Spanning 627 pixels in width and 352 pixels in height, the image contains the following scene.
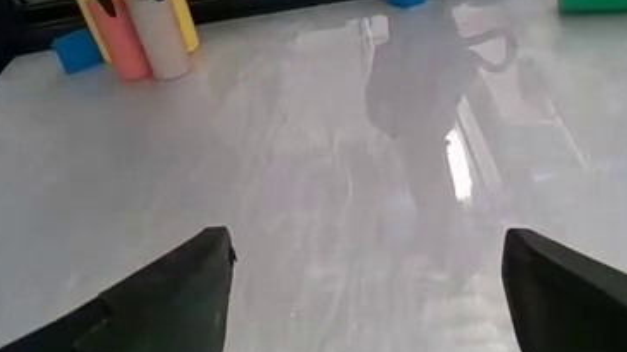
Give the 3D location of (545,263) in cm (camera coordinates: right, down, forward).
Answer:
(3.9, 1.5, 9.2)

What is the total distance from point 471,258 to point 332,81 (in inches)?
6.58

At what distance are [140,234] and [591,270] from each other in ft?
0.782

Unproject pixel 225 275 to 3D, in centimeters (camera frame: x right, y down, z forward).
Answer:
(-1.5, 1.7, 9.6)

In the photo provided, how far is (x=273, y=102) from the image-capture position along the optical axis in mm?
353

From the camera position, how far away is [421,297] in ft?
0.734

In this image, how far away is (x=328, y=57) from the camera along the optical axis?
15.12 inches

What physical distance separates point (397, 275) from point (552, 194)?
0.082 meters

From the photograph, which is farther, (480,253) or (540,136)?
(540,136)

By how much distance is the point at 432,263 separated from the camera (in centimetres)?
23.6

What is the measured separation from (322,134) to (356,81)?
5.6 centimetres

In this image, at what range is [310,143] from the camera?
1.028 feet

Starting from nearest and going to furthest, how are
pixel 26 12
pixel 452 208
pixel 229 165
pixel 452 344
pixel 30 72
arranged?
1. pixel 452 344
2. pixel 452 208
3. pixel 229 165
4. pixel 30 72
5. pixel 26 12

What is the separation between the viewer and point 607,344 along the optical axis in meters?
0.077

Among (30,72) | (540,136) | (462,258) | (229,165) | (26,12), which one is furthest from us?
(26,12)

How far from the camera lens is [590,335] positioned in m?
0.081

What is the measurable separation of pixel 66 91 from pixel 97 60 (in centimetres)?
3.8

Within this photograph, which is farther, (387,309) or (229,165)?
(229,165)

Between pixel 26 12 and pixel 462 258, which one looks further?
pixel 26 12

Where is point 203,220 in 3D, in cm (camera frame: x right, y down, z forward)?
(-5.5, 2.2, 28.1)

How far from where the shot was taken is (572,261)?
0.086 metres

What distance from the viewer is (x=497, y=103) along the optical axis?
310 mm

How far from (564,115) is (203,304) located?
26.0 centimetres
